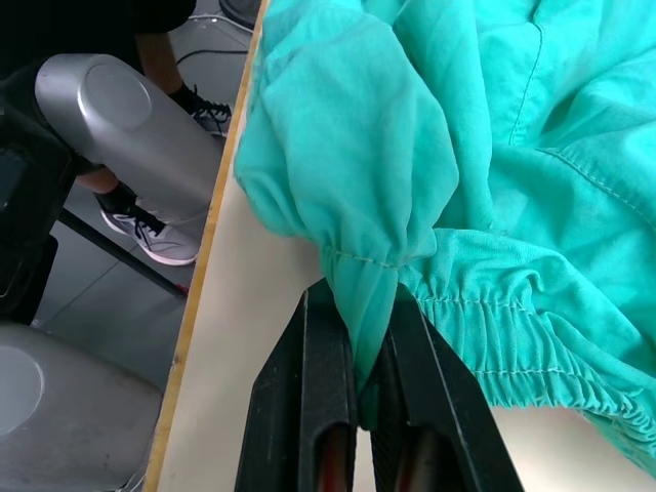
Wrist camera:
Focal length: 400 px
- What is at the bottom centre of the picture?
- It is a black two-fingered gripper.
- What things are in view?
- Green garment, black gripper, table, grey robot parts, a person's legs and shoes
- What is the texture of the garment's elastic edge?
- It is gathered into small puckers, with lines of stitching running across it.
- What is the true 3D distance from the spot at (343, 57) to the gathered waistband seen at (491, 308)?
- 0.068 m
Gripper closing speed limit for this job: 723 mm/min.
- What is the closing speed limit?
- The gripper closing speed limit is 723 mm/min.
